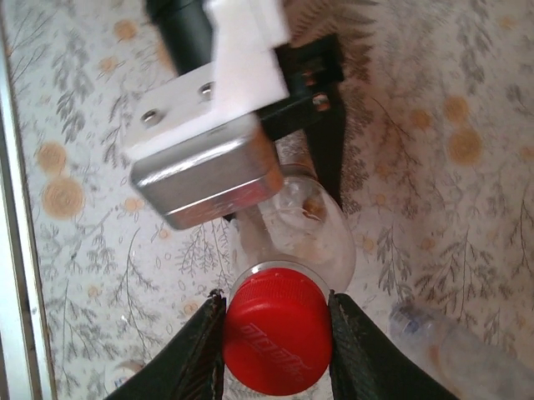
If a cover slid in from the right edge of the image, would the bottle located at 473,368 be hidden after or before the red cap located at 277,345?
Before
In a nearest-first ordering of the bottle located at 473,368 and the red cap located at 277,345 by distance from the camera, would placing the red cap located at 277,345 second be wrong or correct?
Wrong
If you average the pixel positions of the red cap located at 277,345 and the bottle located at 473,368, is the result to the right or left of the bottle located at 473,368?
Left
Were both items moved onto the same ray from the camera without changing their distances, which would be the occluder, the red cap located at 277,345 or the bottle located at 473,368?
The red cap
